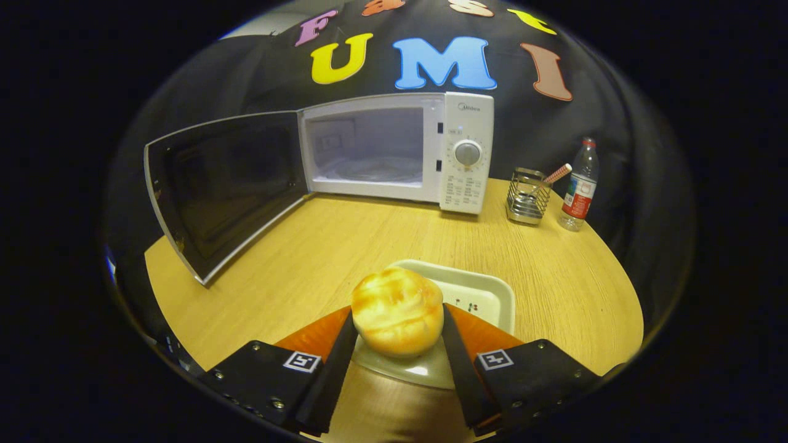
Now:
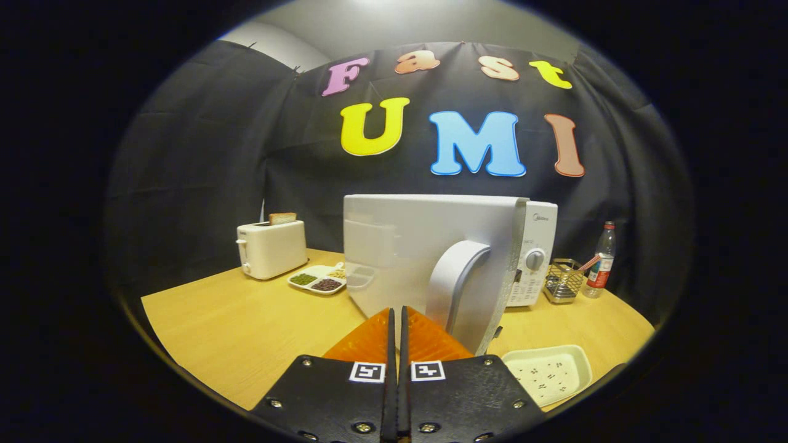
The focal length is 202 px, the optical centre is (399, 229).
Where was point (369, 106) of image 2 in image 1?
[336, 44]
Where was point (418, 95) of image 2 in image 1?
[383, 29]
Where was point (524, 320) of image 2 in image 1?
[461, 231]
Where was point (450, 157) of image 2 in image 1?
[414, 74]
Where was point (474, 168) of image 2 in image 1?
[439, 82]
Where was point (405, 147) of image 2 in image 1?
[370, 72]
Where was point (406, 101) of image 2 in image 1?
[370, 35]
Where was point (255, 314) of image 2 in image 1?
hidden
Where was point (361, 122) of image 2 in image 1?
[329, 58]
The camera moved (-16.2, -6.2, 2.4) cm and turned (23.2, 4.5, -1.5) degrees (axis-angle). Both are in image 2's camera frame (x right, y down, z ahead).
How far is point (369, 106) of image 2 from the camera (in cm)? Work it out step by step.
In image 1: (336, 44)
Lens distortion: too large to triangulate
Depth ≈ 69.7 cm
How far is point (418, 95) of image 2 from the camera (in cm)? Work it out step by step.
In image 1: (383, 29)
Lens distortion: too large to triangulate
Depth ≈ 64.3 cm
